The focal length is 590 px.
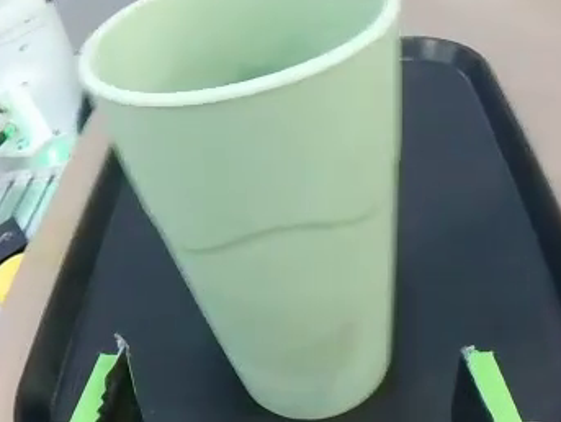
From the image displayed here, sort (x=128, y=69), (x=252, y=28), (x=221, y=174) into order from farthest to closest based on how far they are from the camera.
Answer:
(x=252, y=28) → (x=128, y=69) → (x=221, y=174)

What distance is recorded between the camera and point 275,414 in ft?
0.777

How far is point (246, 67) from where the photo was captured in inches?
7.89

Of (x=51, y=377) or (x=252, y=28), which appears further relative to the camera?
(x=51, y=377)

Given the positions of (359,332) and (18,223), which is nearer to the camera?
(359,332)

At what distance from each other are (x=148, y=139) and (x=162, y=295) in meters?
0.177

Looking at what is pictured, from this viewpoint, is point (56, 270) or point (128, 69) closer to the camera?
point (128, 69)

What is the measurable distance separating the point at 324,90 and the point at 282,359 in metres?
0.109

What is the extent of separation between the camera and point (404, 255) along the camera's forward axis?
0.949 feet

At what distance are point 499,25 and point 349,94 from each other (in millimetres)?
389

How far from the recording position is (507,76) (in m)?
0.399

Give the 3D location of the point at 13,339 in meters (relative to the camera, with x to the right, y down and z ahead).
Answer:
(-0.144, 0.070, 0.296)

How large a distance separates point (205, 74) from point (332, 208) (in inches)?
2.88

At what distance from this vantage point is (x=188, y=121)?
12.9cm

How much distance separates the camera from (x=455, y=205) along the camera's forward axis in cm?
30.8

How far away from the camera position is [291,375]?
21.2 cm

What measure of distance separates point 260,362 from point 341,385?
0.035 m

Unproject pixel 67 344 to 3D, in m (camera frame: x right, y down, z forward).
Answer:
(-0.108, 0.068, 0.285)

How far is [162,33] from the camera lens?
7.13 inches

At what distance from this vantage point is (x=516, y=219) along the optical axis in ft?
0.954

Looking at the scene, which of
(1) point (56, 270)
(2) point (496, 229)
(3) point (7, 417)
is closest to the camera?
(3) point (7, 417)

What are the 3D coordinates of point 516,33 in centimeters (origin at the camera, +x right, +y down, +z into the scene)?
(19.2, -14.4, 44.4)

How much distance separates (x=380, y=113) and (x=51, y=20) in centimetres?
62.3
